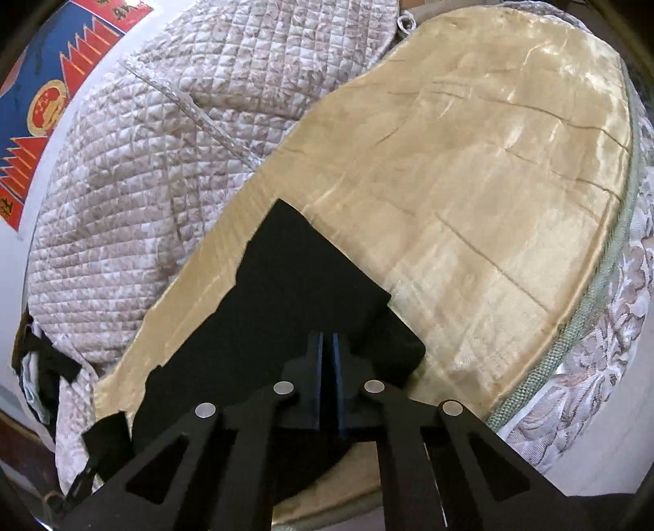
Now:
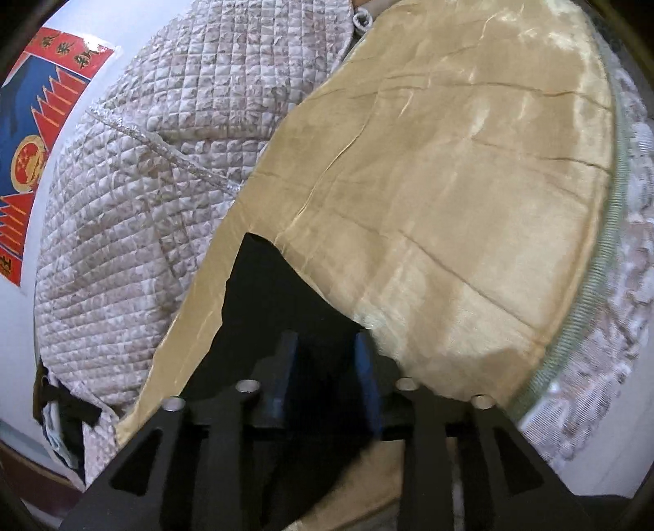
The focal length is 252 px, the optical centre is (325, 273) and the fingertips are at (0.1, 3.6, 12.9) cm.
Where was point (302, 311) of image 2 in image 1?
[334, 274]
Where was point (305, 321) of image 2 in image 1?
[334, 286]
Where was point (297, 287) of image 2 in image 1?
[329, 253]
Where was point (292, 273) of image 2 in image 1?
[324, 241]
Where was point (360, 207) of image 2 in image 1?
[397, 191]
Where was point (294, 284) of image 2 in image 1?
[326, 250]
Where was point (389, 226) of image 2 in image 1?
[425, 210]
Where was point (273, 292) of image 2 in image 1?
[303, 254]
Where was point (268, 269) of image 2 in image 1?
[297, 235]
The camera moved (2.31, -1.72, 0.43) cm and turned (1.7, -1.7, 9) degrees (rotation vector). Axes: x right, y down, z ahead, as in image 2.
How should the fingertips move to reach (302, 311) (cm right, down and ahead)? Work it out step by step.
Match in image 1: (334, 274)
Lens distortion: small
Corrected for the turn = (334, 274) rotated by (-1.7, 1.7, -9) degrees = (342, 279)
Parallax in x = 342 − 302 = 40 px
Pixels from centre = 342 − 325 = 17 px
Depth = (focal length × move right − pixels from centre × move ahead) / parallax = (252 × 2.31 − 17 × 0.43) / 40 = (582.12 − 7.31) / 40 = 574.81 / 40 = 14.4 cm
Right of the camera = (x − centre x) × depth / focal length = (302 − 325) × 14.4 / 252 = -1.3 cm
Down from the camera = (y − centre y) × depth / focal length = (311 − 273) × 14.4 / 252 = 2.2 cm
From the fingertips = (right, down, depth) − fingertips = (-1.3, 2.2, 14.4) − (0.1, 3.6, 12.9) = (-1.4, -1.4, 1.5) cm
Between the fingers? no
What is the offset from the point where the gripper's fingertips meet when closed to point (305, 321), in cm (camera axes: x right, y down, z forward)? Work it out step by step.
Match in image 1: (334, 286)
Lens distortion: small
Corrected for the turn = (334, 286) rotated by (-1.7, 1.7, -9) degrees = (344, 291)
Parallax in x = 344 − 305 = 39 px
Pixels from centre = 344 − 325 = 19 px
Depth = (focal length × move right − pixels from centre × move ahead) / parallax = (252 × 2.31 − 19 × 0.43) / 39 = (582.12 − 8.17) / 39 = 573.95 / 39 = 14.7 cm
Right of the camera = (x − centre x) × depth / focal length = (305 − 325) × 14.7 / 252 = -1.2 cm
Down from the camera = (y − centre y) × depth / focal length = (321 − 273) × 14.7 / 252 = 2.8 cm
From the fingertips = (right, down, depth) − fingertips = (-1.2, 2.8, 14.7) − (0.1, 3.6, 12.9) = (-1.3, -0.8, 1.8) cm
Between the fingers? no
